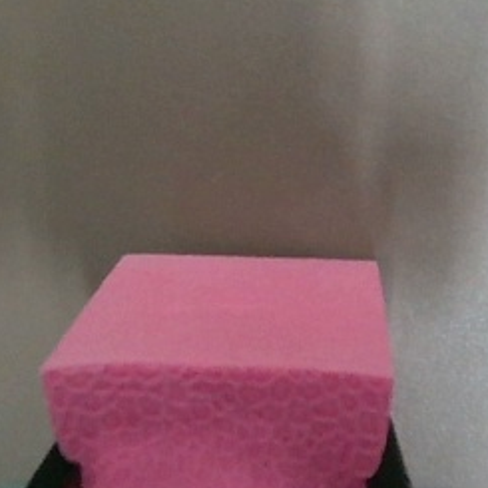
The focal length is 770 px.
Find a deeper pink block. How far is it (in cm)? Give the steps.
Location: (220, 389)
Edges: (68, 454), (379, 454)
Span in the image = 379 - 68 = 311 px
Physical span ~ 5.4 cm
Distance = focal length * physical span / span in the image = 770 * 5.4 / 311 = 13.4 cm
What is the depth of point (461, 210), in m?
0.176
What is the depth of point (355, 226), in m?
0.180
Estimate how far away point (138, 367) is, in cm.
12.4
